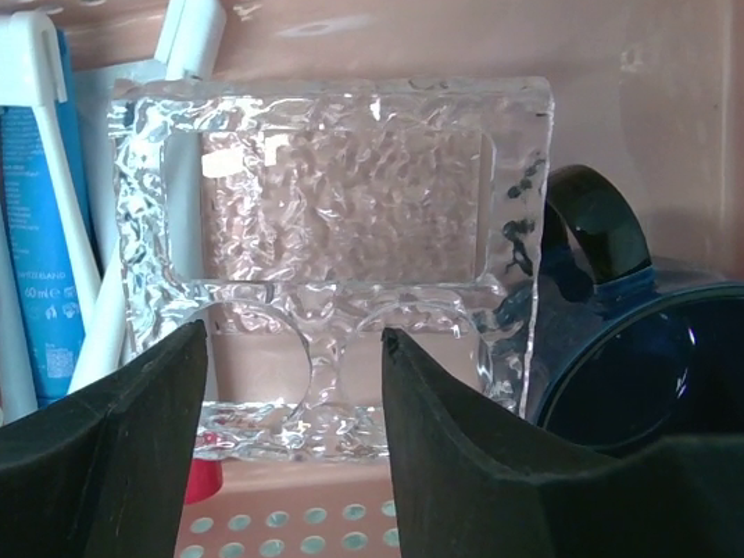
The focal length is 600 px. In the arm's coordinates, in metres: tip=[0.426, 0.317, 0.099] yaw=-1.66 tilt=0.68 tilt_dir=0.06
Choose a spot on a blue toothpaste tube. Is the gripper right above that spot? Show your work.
Blue toothpaste tube: pixel (38, 265)
Where the gripper would land: (291, 335)
Error right in the picture ≈ -0.098 m
Error up in the picture ≈ 0.005 m
Picture right, in the arm's axes = (cos(yaw), sin(yaw)) = (cos(-1.66), sin(-1.66)) = (-0.089, -0.996)
Picture up, in the arm's axes = (-sin(yaw), cos(yaw)) = (0.996, -0.089)
Move = error right × picture right + error up × picture up = -0.098 × (-0.089, -0.996) + 0.005 × (0.996, -0.089) = (0.014, 0.097) m
New position = tip + move = (0.426, 0.317) + (0.014, 0.097) = (0.440, 0.414) m
Distance to move = √(0.014² + 0.097²) = 0.098 m
Lined up (within 0.02 m)? 0.098 ≥ 0.02, so no
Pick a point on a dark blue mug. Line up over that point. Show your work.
Dark blue mug: pixel (700, 376)
Where the gripper would land: (291, 335)
Error right in the picture ≈ 0.136 m
Error up in the picture ≈ -0.035 m
Picture right, in the arm's axes = (cos(yaw), sin(yaw)) = (cos(-1.66), sin(-1.66)) = (-0.089, -0.996)
Picture up, in the arm's axes = (-sin(yaw), cos(yaw)) = (0.996, -0.089)
Move = error right × picture right + error up × picture up = 0.136 × (-0.089, -0.996) + (-0.035) × (0.996, -0.089) = (-0.047, -0.132) m
New position = tip + move = (0.426, 0.317) + (-0.047, -0.132) = (0.379, 0.185) m
Distance to move = √((-0.047)² + (-0.132)²) = 0.140 m
Lined up before the move (within 0.02 m)? 0.140 ≥ 0.02, so no
